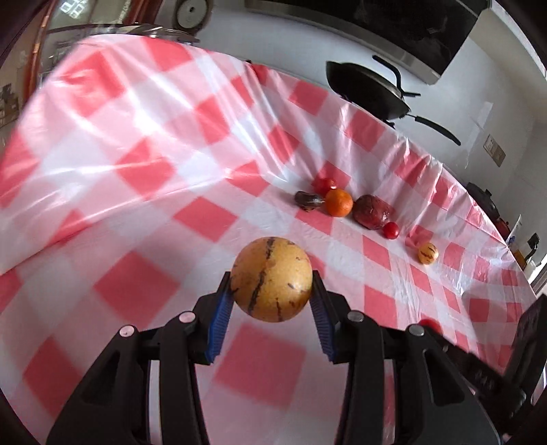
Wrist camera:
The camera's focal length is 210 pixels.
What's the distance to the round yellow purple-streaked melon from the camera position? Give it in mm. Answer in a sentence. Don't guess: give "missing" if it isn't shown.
It's roughly 89 mm from the lens.
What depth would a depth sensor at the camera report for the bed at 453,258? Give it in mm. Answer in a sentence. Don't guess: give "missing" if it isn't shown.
missing
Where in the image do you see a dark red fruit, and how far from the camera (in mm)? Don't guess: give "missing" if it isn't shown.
370,211, 317 mm
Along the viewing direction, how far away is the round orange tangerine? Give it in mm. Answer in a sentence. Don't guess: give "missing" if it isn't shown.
The camera is 307 mm from the round orange tangerine.
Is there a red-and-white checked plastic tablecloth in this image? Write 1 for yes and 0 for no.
1
